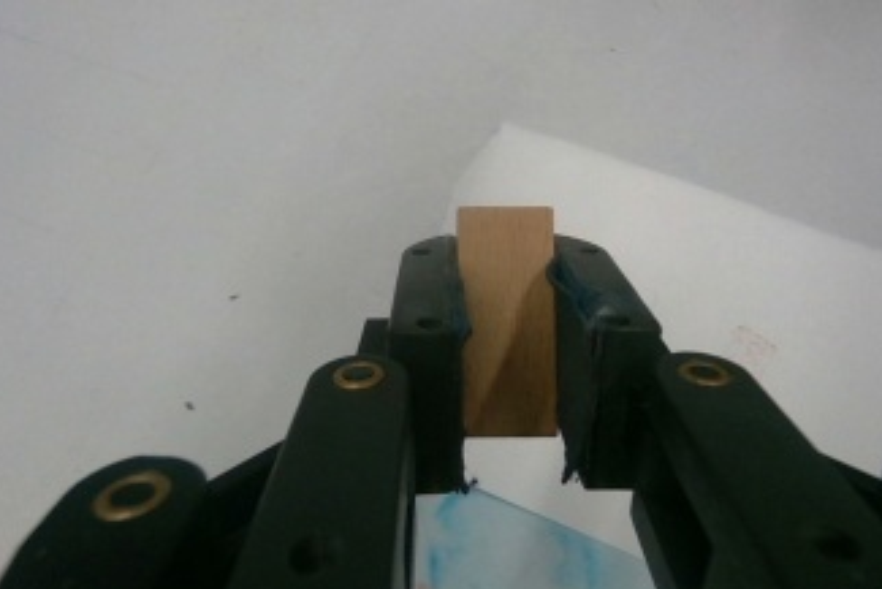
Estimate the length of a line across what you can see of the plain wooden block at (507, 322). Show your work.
Actual size: about 3.9 cm
Endpoints: (505, 206), (509, 434)
Size in the image = sqrt((509 - 505)^2 + (434 - 206)^2) = 228 px
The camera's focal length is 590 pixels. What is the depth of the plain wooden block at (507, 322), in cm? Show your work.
Distance from the camera = focal length * actual size / size in the image = 590 * 3.9 / 228 = 10.1 cm
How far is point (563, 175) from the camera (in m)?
0.19
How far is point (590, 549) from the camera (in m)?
0.16
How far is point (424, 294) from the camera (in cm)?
9.1
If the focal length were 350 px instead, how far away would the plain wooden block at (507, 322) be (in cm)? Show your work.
Distance from the camera = focal length * actual size / size in the image = 350 * 3.9 / 228 = 6.0 cm
